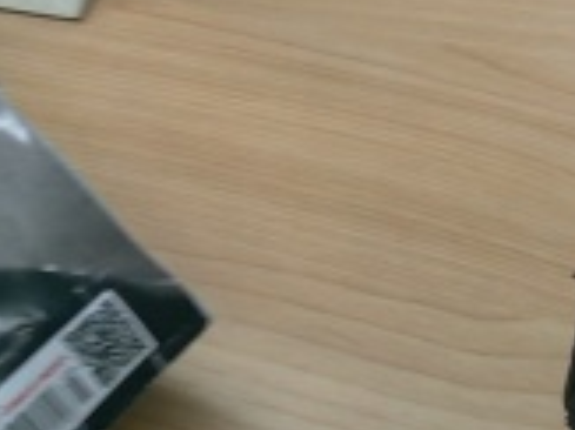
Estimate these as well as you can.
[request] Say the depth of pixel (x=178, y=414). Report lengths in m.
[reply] Its depth is about 0.178 meters.
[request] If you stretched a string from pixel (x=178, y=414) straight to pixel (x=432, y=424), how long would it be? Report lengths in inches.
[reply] Estimated: 2.3 inches.
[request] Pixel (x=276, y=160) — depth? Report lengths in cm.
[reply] It's about 22.5 centimeters away.
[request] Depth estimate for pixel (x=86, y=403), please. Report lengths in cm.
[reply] Depth: 14.9 centimeters.
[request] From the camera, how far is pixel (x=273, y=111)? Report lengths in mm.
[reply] It's roughly 238 millimeters from the lens.
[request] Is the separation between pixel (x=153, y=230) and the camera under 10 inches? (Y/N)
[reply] Y.
